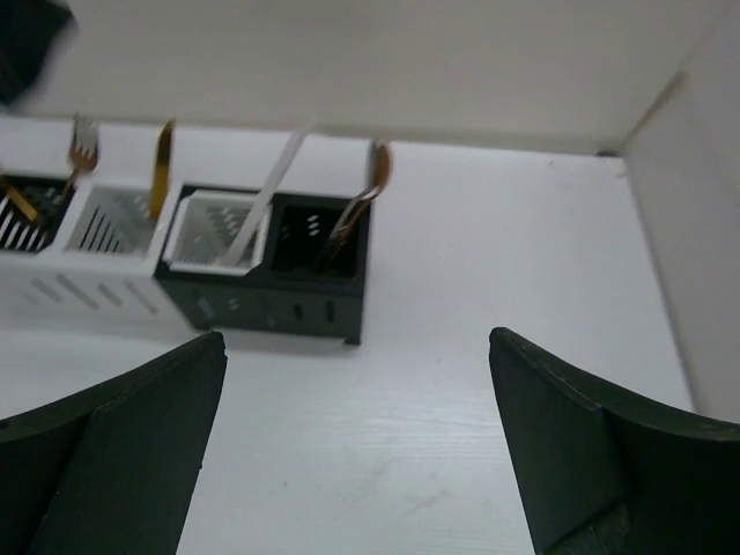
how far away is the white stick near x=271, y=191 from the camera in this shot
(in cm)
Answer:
41.3 centimeters
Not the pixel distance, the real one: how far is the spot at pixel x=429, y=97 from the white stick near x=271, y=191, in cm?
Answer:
30.1 centimeters
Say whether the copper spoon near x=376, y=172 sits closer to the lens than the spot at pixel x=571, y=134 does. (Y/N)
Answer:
Y
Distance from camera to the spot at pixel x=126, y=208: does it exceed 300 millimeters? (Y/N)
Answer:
Y
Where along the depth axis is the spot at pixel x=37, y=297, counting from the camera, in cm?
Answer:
45.9 centimeters
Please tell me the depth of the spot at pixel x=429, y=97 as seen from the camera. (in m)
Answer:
0.604 meters
